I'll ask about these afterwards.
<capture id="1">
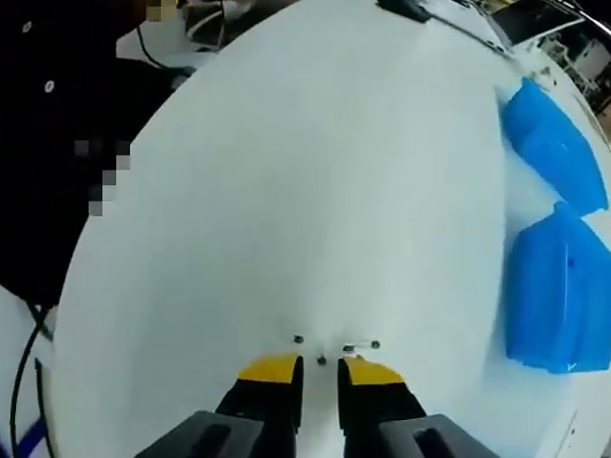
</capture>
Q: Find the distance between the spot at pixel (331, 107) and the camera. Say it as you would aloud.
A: Eighteen centimetres.
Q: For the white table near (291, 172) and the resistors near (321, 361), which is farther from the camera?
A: The white table.
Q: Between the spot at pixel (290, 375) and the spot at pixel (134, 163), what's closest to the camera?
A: The spot at pixel (290, 375).
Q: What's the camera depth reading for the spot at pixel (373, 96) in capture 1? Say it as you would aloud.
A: Nineteen centimetres.
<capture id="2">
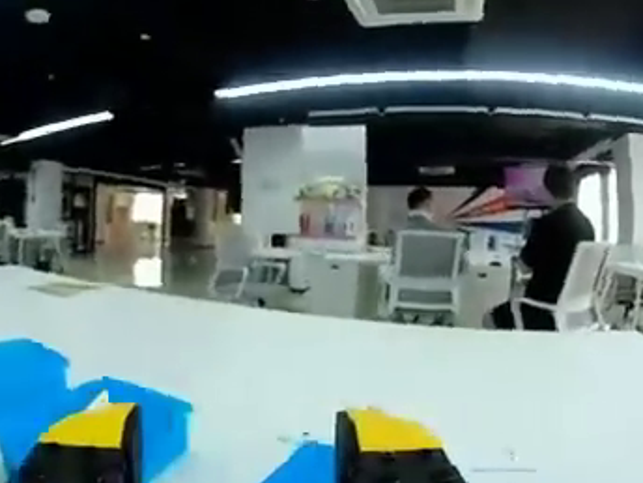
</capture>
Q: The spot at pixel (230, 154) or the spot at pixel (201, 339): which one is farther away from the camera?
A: The spot at pixel (230, 154).
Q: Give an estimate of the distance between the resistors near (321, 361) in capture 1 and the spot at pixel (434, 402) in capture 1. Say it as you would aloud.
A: Eight centimetres.
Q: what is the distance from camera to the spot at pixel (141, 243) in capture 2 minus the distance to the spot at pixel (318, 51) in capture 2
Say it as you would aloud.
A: Ninety-one centimetres.
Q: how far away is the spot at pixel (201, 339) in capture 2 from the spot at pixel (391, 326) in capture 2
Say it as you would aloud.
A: Forty-five centimetres.
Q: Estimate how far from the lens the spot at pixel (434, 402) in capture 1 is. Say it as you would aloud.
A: Eleven centimetres.
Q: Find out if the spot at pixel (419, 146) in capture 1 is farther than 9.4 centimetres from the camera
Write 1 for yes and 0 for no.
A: 1
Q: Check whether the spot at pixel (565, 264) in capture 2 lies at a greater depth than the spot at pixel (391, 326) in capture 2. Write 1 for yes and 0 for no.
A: 1
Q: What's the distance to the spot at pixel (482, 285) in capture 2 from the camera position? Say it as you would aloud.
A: Two hundred sixty-eight centimetres.
